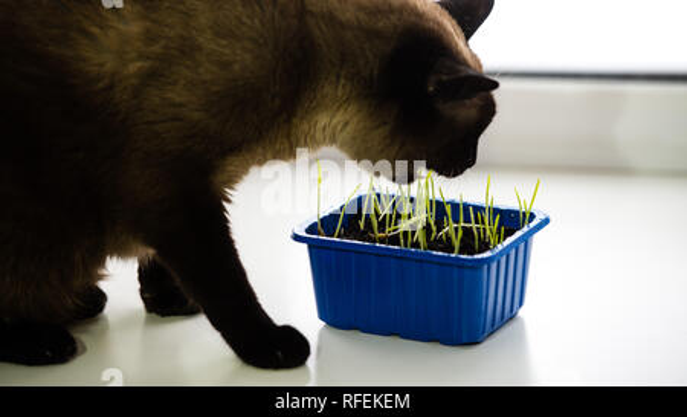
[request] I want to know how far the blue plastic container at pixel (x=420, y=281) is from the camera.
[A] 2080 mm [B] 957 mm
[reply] [B] 957 mm
